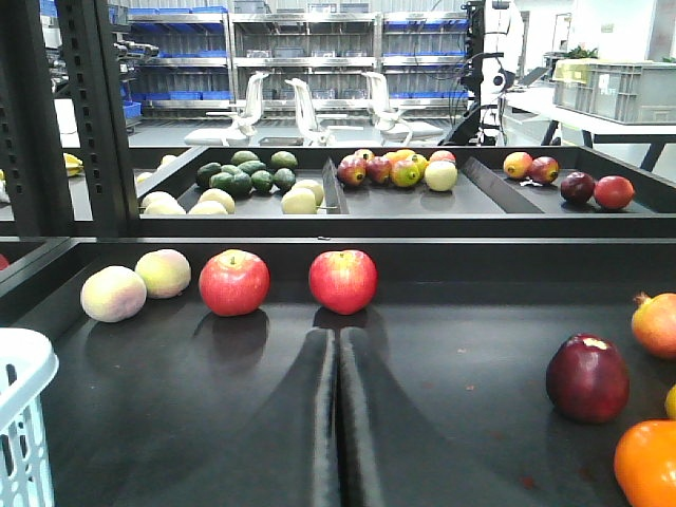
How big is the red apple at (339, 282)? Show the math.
Physical size ~ 9.6 cm
Edges: (308, 282), (376, 282)
Apparent size = 376 - 308 = 68 px
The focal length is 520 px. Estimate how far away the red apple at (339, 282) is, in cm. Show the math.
Distance = focal length * physical size / apparent size = 520 * 9.6 / 68 = 73.4 cm
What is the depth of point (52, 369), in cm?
38.1
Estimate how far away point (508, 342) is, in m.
0.679
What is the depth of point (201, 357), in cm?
65.3
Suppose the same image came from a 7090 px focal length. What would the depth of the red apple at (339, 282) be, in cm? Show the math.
Distance = focal length * physical size / apparent size = 7090 * 9.6 / 68 = 1000.9 cm
